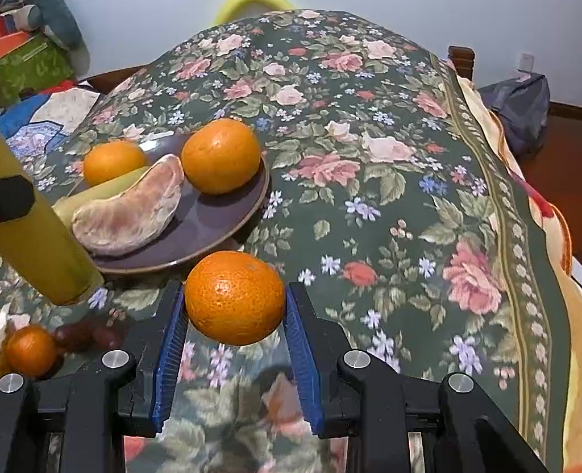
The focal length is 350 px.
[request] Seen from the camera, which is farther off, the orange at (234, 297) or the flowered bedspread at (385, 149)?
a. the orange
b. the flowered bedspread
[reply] b
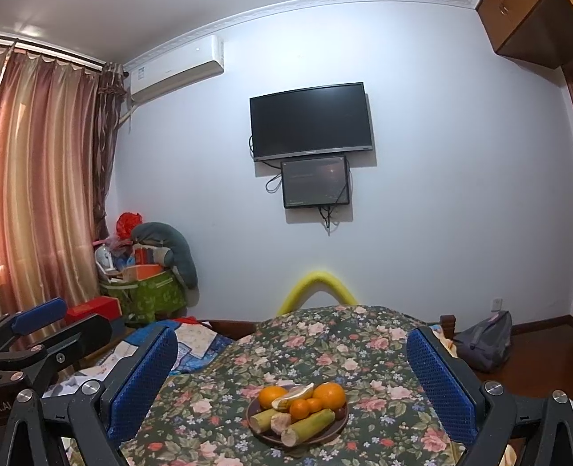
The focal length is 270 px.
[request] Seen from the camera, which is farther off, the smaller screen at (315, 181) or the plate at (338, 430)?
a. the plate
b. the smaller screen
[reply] b
